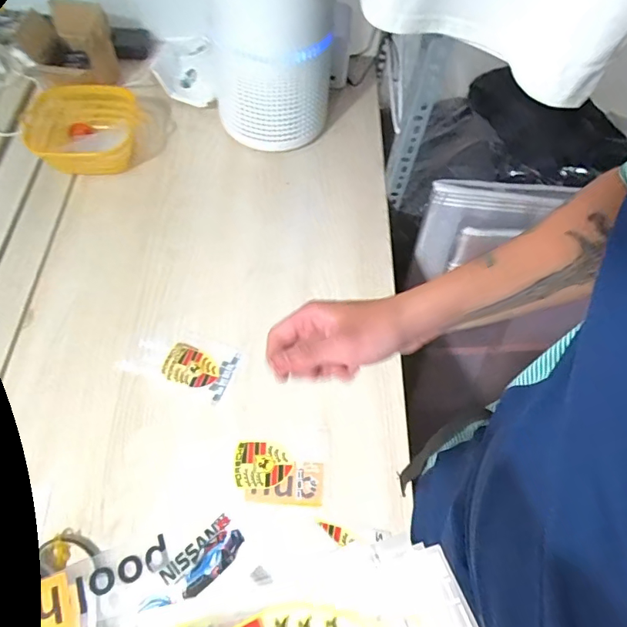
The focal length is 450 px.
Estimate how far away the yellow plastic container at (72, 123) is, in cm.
77.4
